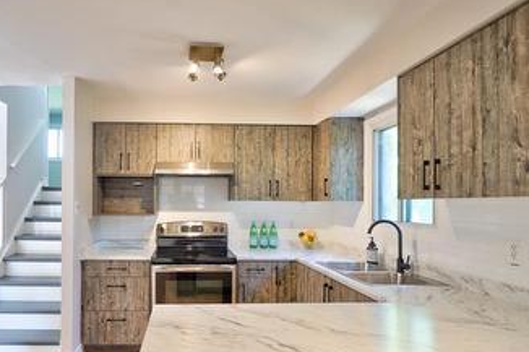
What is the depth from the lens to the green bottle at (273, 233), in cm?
434.4
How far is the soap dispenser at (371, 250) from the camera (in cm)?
328.1
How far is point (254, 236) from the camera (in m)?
4.350
